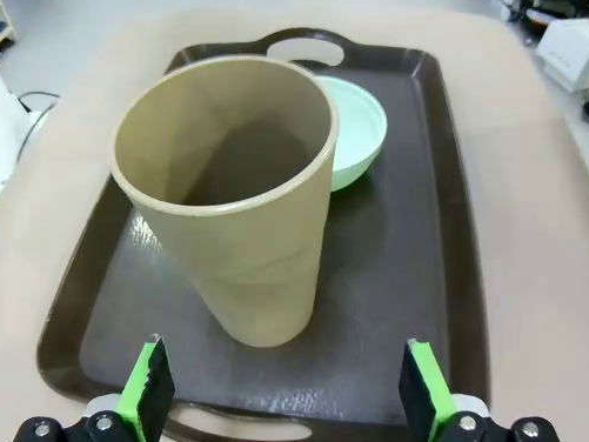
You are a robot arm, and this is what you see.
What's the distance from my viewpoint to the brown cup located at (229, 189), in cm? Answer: Maybe 23.1 cm.
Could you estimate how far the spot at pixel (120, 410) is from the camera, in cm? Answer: The depth is 10.2 cm.
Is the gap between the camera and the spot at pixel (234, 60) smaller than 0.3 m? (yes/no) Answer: Yes
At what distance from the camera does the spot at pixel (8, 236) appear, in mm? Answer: About 333 mm from the camera.
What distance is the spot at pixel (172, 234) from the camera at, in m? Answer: It's about 0.145 m away.
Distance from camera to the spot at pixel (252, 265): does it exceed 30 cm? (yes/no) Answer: No
